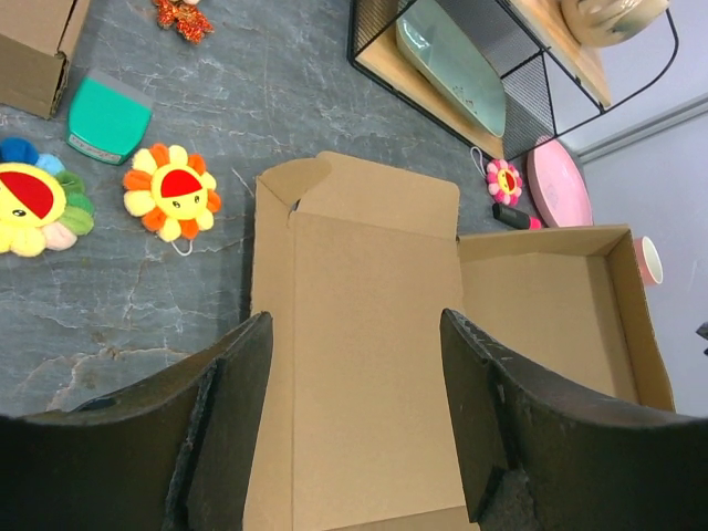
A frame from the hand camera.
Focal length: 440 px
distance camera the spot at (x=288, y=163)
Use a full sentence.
The spot at (x=288, y=163) is at a depth of 34.8 cm.

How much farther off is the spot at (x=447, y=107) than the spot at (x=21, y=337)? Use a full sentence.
The additional distance from the camera to the spot at (x=447, y=107), beyond the spot at (x=21, y=337), is 33.6 cm.

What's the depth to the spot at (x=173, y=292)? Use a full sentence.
The camera is separated from the spot at (x=173, y=292) by 29.3 cm.

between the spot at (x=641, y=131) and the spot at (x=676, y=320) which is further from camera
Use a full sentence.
From the camera's viewpoint, the farther of the spot at (x=641, y=131) and the spot at (x=676, y=320) is the spot at (x=641, y=131).

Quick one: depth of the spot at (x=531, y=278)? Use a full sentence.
The distance between the lens and the spot at (x=531, y=278) is 47.4 cm.

